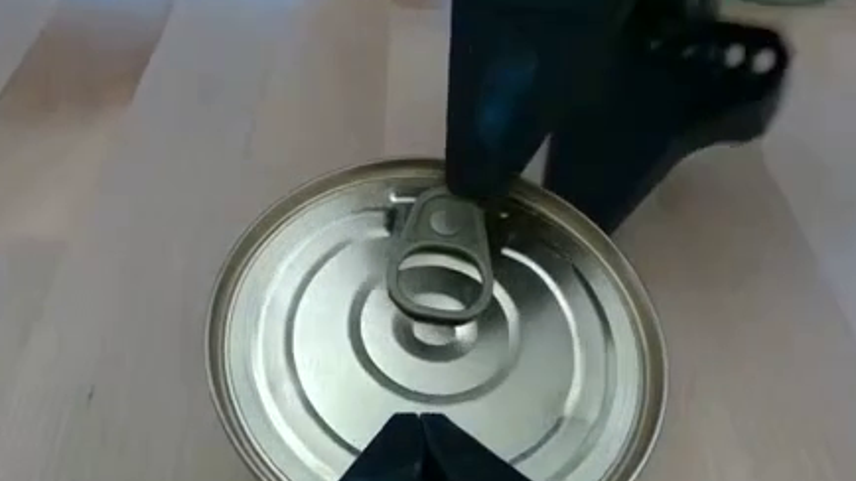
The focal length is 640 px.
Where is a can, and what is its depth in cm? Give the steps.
Pixel: (541, 375)
Endpoints: (207, 331), (663, 344)
Span in the image = sqrt((663 - 207)**2 + (344 - 331)**2) = 456 px
Physical span ~ 8.8 cm
Depth = focal length * physical span / span in the image = 640 * 8.8 / 456 = 12.4 cm
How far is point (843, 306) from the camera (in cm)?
16.9
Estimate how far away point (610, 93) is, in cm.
17.4
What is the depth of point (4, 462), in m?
0.133
